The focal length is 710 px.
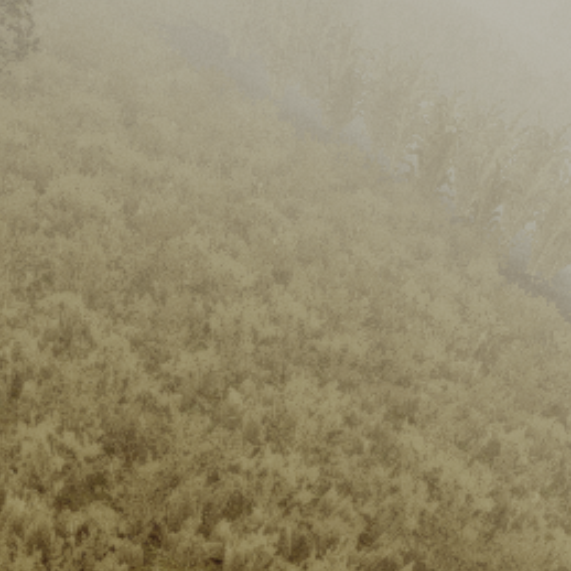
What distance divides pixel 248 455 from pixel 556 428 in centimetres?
319

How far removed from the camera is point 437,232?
11.5m

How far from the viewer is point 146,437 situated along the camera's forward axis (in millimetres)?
5253

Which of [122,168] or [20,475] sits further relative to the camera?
[122,168]

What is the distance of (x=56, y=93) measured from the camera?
11337 mm

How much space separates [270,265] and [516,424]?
3275 mm

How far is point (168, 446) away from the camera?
5244 millimetres

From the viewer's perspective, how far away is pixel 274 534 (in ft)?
15.5

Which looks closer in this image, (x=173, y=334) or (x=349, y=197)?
(x=173, y=334)

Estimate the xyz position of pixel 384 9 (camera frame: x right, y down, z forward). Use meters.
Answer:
(3.35, -8.44, 24.85)

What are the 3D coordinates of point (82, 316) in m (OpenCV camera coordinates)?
(-1.80, 0.34, 6.76)

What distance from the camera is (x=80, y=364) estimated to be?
19.8 ft

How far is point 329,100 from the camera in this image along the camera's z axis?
53.4ft

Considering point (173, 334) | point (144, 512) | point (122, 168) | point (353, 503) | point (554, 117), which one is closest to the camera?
point (144, 512)

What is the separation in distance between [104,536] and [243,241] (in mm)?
5069

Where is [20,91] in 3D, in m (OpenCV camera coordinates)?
(-4.00, -2.80, 12.57)

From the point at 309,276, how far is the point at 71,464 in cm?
437

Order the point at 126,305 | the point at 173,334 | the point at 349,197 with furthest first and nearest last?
the point at 349,197 > the point at 126,305 > the point at 173,334

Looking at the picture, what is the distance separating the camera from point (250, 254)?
824cm

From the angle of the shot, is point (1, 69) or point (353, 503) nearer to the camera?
point (353, 503)

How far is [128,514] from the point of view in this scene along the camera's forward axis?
4738 millimetres

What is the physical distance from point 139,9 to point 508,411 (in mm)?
14820

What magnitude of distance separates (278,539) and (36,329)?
3020 millimetres
